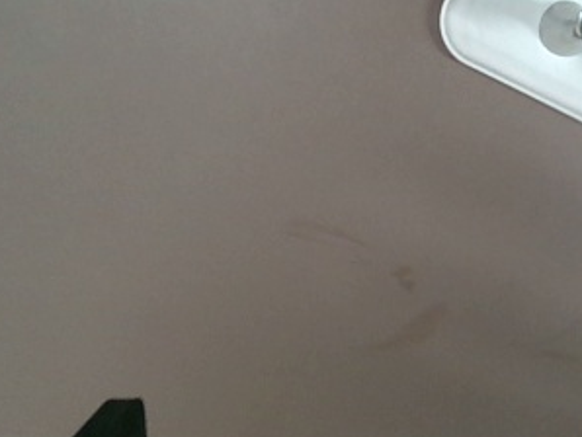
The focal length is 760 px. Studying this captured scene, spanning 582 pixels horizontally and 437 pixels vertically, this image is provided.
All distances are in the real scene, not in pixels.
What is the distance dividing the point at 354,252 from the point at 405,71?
5.63 inches

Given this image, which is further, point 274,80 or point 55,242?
point 55,242

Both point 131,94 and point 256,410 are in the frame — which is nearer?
point 131,94

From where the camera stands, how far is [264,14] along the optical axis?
545mm

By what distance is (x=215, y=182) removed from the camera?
1.889ft

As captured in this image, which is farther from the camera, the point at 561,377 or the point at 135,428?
the point at 561,377

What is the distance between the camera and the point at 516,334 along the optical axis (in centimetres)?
59.0

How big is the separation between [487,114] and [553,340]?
0.19 meters

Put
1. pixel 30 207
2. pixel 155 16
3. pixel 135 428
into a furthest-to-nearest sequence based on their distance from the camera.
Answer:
pixel 30 207, pixel 155 16, pixel 135 428

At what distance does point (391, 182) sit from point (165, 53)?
18.9 centimetres

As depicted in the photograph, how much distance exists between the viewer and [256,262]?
58.9 centimetres

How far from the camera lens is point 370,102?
555 mm

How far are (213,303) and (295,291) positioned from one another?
62 mm

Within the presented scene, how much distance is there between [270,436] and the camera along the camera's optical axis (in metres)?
0.62

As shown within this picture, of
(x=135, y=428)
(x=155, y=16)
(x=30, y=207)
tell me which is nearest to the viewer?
(x=135, y=428)

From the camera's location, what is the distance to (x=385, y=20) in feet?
1.77

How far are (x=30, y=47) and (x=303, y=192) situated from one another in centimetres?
21.8

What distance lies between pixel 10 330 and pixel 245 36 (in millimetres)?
282

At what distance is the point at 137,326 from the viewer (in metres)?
0.61

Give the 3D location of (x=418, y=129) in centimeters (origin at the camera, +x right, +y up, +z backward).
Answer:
(9.6, 6.7, -55.7)

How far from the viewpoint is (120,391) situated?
2.031 feet

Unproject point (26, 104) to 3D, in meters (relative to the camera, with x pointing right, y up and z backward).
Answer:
(-0.185, 0.083, -0.571)

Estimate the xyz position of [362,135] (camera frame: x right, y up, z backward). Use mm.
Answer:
(54, 62, -561)
